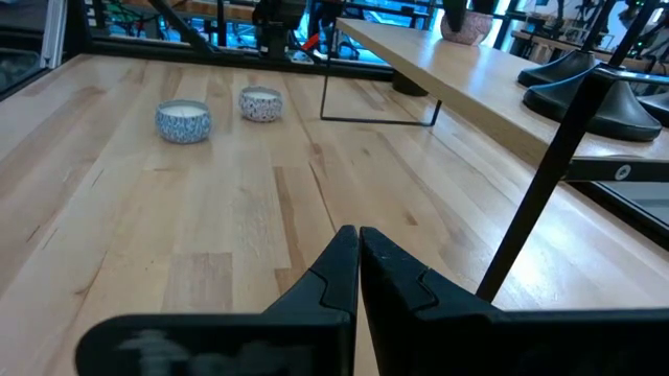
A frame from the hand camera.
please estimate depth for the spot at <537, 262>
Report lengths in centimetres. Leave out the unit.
30.9
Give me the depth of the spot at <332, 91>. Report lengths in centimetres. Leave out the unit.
66.8
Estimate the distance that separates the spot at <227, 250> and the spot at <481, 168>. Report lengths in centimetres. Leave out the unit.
35.6
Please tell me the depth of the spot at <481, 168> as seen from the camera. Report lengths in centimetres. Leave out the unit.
46.4
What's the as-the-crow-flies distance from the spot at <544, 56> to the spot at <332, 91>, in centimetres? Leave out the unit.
369.9
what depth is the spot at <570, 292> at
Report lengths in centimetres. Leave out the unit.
28.0
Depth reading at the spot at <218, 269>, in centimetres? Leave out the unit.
24.4
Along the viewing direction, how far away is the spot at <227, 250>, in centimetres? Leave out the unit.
26.3
